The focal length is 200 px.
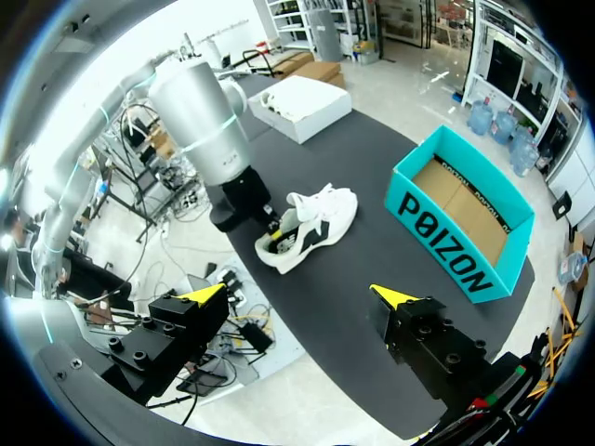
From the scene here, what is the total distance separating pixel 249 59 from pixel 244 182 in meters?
5.667

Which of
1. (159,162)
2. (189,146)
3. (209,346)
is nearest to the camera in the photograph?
(189,146)

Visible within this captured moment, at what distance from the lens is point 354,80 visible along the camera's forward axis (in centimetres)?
221.8

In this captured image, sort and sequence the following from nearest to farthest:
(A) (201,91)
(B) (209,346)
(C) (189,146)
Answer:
(A) (201,91), (C) (189,146), (B) (209,346)

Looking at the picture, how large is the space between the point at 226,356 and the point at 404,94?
10.317 ft

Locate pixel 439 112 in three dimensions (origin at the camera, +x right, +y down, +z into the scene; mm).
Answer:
(1683, -1276, 1656)

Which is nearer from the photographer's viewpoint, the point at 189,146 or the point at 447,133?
the point at 189,146

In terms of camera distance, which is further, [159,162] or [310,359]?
[159,162]

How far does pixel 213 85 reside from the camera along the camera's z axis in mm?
199

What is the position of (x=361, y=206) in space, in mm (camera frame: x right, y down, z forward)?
(176, -35, 537)

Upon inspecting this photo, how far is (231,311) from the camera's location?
1.111 meters

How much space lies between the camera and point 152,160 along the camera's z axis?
6.318 ft

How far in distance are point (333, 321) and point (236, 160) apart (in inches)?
16.00

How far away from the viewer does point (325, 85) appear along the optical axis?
2.331 feet

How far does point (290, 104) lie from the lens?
68.6 cm

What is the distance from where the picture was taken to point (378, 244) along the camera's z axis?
0.480 m

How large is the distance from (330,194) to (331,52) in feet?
11.775

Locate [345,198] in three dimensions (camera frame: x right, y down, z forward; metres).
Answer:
(0.119, -0.054, 0.496)

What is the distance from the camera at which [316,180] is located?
0.609 meters

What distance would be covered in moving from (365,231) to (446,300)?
30.0cm

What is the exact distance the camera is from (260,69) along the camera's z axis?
2035 millimetres

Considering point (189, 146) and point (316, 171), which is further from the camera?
point (316, 171)

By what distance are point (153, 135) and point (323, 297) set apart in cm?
389.5
